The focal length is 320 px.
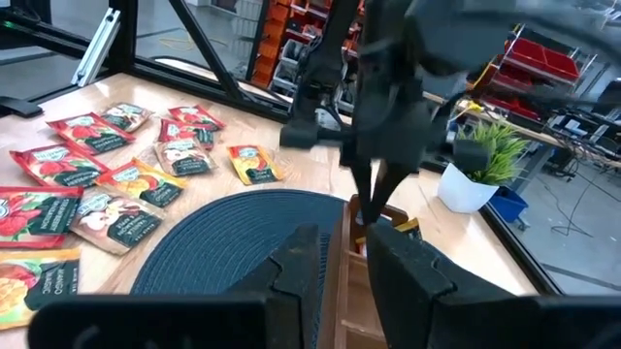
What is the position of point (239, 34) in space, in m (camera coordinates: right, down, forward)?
(-0.562, -1.101, 2.425)

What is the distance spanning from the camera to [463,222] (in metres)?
0.53

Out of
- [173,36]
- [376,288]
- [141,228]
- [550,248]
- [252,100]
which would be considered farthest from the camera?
[173,36]

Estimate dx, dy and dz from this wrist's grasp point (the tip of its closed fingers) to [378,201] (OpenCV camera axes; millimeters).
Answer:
(53, 5, 189)

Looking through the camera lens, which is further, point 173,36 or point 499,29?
point 173,36

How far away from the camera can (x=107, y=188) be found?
1.058 ft

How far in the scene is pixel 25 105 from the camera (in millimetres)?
399

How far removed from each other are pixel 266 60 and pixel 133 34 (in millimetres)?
1944

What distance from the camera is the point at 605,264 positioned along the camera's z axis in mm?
2434

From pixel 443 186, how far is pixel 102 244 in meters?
0.51

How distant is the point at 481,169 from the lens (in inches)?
10.66

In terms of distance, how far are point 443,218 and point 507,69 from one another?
3.99 metres

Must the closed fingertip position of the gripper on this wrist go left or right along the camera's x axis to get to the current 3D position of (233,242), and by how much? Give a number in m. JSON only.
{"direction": "left", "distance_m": 0.091}

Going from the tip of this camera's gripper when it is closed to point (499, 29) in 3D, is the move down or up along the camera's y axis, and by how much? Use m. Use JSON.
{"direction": "up", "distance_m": 0.106}

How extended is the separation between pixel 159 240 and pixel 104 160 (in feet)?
0.49

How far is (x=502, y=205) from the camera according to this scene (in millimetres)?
2477

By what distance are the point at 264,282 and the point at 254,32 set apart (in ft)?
8.41

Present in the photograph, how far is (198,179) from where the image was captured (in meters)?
0.40

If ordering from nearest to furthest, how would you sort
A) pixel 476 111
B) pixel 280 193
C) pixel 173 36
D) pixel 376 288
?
pixel 376 288, pixel 280 193, pixel 476 111, pixel 173 36

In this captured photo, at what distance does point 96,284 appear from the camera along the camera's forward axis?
243 millimetres

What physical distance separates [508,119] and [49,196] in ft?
8.60

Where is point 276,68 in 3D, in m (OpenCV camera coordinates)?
(-0.265, -0.804, 2.336)

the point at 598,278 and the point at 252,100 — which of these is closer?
the point at 252,100

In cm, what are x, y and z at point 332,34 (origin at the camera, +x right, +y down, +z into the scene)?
(3.6, -24.7, 54.6)

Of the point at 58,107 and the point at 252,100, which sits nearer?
the point at 58,107

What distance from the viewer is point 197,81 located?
637 millimetres

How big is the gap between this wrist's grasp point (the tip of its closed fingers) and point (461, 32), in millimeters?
150
